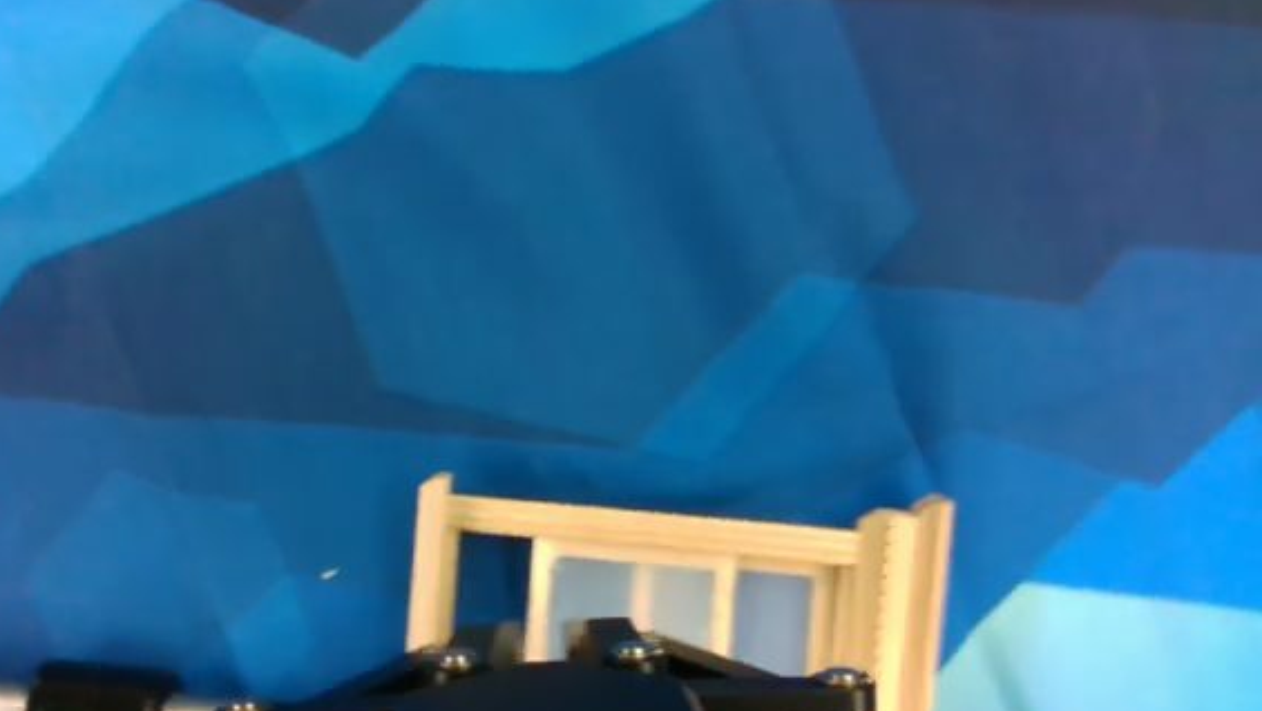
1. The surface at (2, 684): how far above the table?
0.0 centimetres
